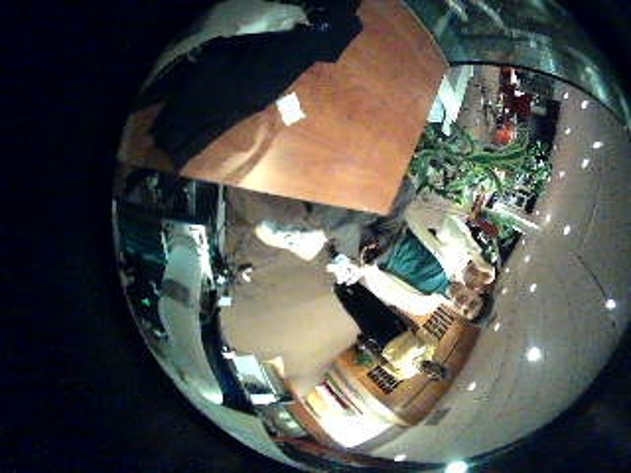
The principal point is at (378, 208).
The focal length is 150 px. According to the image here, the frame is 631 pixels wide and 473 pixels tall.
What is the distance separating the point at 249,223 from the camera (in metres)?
0.79

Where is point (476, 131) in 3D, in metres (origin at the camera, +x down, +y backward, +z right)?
(-1.731, -2.691, 2.189)

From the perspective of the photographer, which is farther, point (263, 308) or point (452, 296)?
point (263, 308)

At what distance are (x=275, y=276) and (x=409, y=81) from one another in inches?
60.39

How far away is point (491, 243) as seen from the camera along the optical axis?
16.603 feet

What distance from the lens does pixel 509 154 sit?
0.42 m

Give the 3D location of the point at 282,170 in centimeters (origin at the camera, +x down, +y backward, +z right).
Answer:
(-6.8, -23.3, -17.2)

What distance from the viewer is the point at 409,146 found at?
0.42 m

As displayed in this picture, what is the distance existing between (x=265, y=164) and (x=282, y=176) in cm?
3.9

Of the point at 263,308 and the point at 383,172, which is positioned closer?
the point at 383,172

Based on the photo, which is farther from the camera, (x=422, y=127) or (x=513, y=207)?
(x=513, y=207)

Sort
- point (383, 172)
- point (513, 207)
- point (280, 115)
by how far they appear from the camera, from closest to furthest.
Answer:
point (280, 115) < point (383, 172) < point (513, 207)

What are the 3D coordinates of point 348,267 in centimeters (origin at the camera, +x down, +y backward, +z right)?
(55.1, -131.5, -28.5)

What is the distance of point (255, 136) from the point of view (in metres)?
0.18

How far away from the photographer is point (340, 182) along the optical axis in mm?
323

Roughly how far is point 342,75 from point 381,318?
63.90 inches

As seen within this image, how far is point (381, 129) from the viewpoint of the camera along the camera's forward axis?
0.34m

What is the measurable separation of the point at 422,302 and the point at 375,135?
81.2 centimetres

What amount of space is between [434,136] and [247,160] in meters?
0.79

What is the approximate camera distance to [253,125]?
0.551ft

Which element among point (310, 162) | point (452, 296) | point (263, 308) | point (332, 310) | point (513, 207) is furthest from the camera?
point (513, 207)

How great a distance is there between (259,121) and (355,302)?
1640 millimetres

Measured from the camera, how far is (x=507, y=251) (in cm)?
414.8
